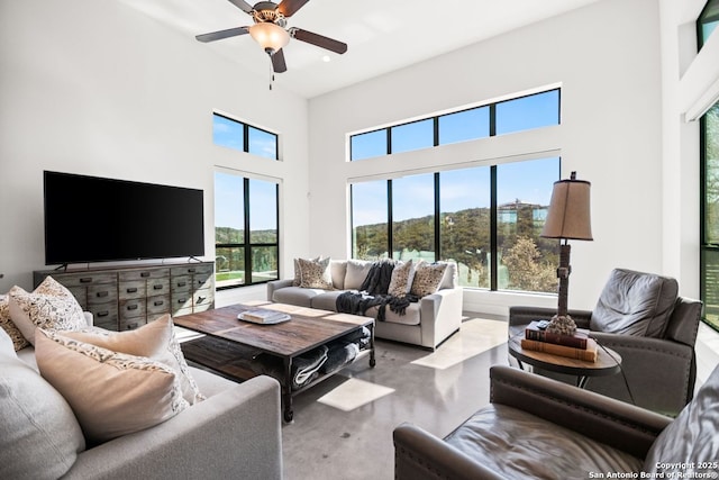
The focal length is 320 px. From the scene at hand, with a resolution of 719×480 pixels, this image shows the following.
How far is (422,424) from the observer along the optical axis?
6.60 feet

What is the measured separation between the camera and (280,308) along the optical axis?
11.1 feet

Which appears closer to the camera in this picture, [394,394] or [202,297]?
[394,394]

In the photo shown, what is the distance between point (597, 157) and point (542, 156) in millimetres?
608

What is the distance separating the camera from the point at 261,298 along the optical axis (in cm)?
577

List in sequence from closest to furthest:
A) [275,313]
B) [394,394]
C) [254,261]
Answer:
[394,394]
[275,313]
[254,261]

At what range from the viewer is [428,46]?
4758mm

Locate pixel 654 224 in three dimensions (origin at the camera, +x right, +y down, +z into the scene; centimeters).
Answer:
(340, -18, 368)

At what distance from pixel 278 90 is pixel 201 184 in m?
2.44

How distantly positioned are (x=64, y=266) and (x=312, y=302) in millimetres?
2668

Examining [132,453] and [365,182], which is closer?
[132,453]

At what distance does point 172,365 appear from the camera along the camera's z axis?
122 centimetres

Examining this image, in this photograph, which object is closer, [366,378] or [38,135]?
[366,378]

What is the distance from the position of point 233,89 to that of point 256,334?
4322mm

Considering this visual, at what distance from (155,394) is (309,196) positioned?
19.2ft

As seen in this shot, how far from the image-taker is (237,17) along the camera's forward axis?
13.1 feet

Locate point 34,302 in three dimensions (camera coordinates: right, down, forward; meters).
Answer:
(-1.85, 0.36, 1.82)

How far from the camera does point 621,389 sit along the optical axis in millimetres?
1913

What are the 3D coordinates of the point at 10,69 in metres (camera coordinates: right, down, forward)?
(-3.47, -1.70, 3.17)

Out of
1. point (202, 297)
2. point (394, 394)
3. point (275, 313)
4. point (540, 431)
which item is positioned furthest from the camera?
point (202, 297)

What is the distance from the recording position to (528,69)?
4352 millimetres

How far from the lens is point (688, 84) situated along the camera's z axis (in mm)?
2811

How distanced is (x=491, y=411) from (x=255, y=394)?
0.96 metres
